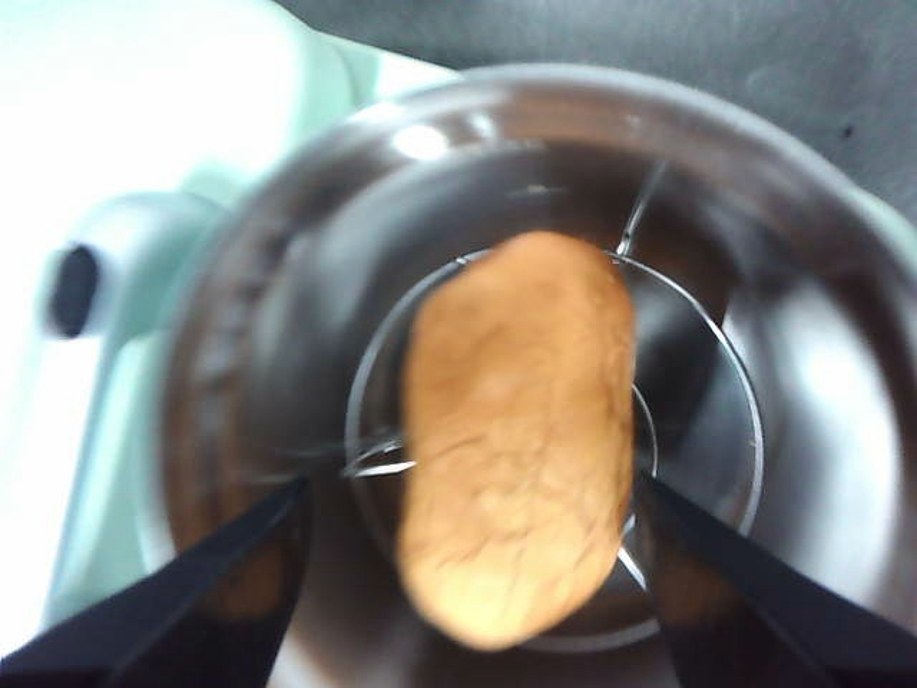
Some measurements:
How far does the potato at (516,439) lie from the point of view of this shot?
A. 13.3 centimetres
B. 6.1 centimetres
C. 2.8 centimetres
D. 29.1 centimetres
A
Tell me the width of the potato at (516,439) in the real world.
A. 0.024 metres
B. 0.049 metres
B
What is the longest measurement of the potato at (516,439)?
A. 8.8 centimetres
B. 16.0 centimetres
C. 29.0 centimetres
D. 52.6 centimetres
A
